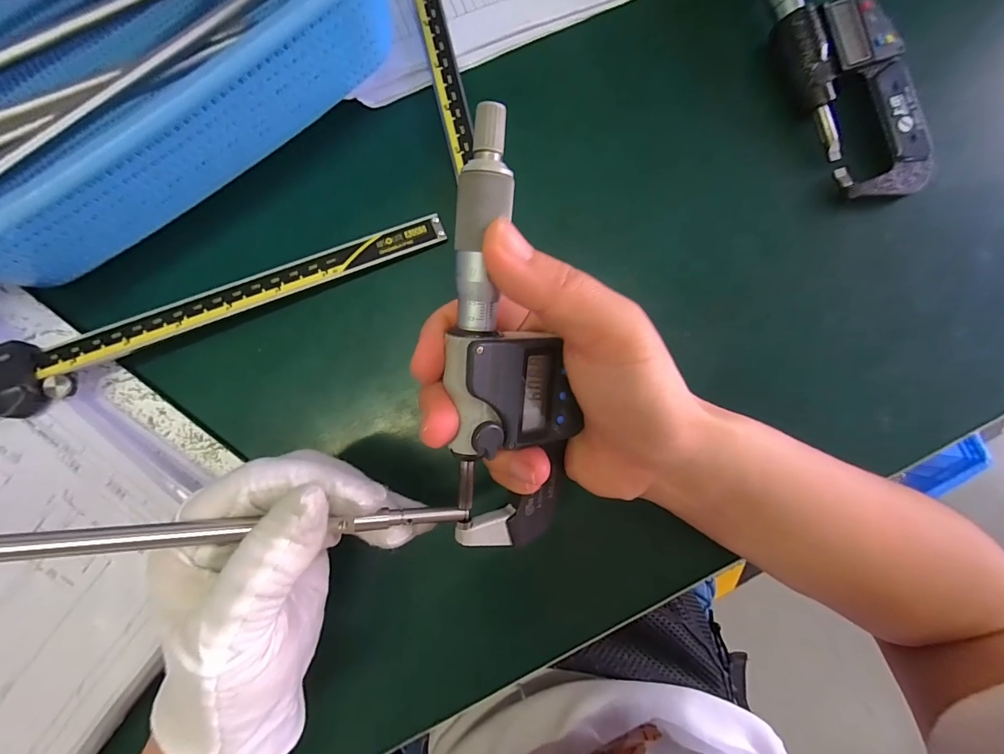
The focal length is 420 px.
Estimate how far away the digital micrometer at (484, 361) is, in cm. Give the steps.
Endpoints: (484, 101), (520, 547)
Actual size ≈ 16.1 cm
Apparent size = √((520 − 484)² + (547 − 101)²) = 447 px
Distance = focal length × actual size ÷ apparent size = 420 × 16.1 ÷ 447 = 15.1 cm
